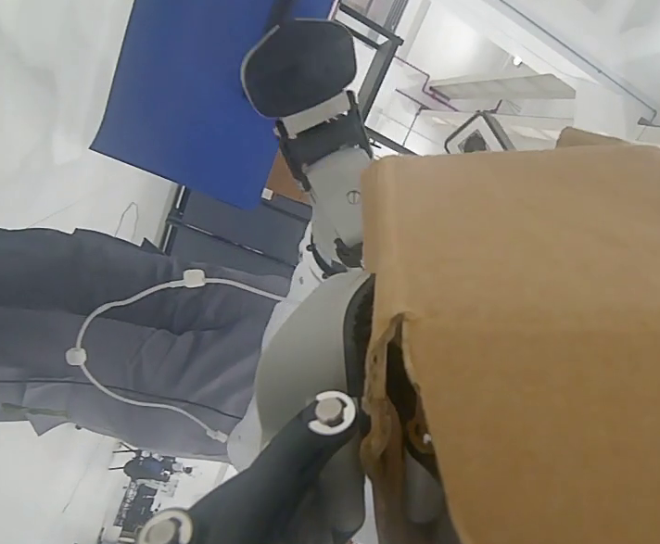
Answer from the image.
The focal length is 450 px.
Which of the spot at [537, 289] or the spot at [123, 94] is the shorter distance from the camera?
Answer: The spot at [537, 289]
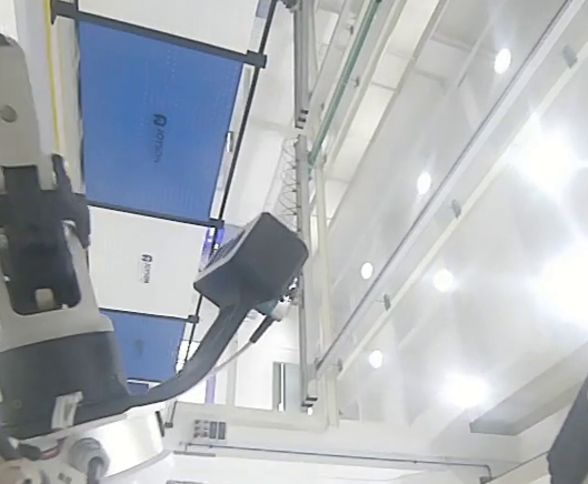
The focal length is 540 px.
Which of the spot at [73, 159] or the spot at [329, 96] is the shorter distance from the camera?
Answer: The spot at [73, 159]
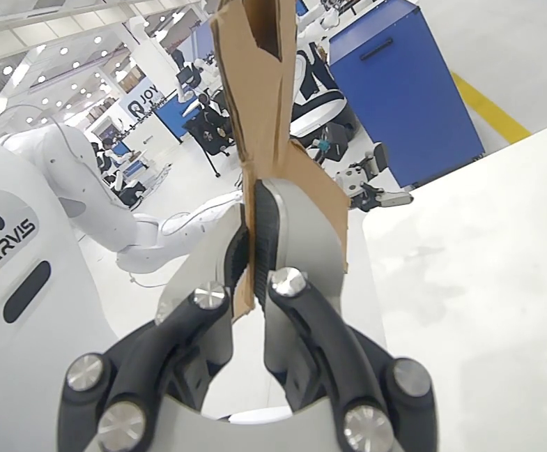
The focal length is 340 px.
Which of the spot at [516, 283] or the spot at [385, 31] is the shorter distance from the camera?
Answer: The spot at [516, 283]
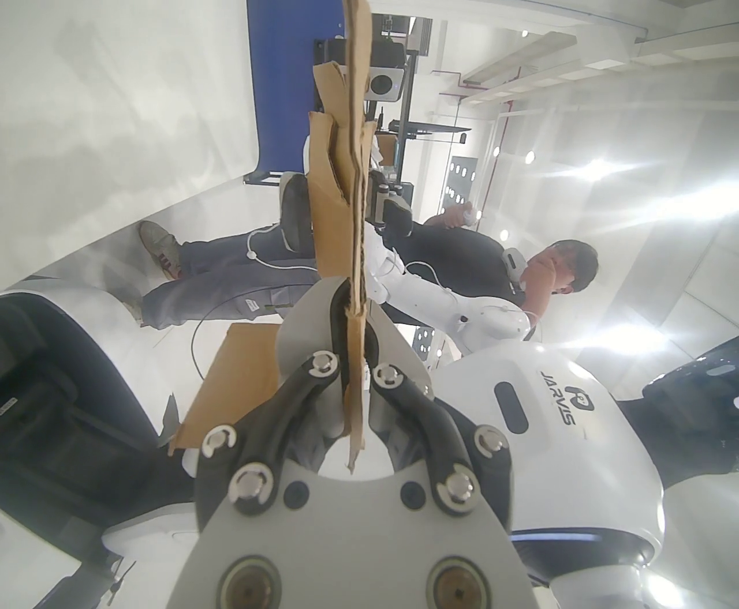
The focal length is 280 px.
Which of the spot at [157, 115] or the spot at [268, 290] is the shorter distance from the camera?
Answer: The spot at [157, 115]
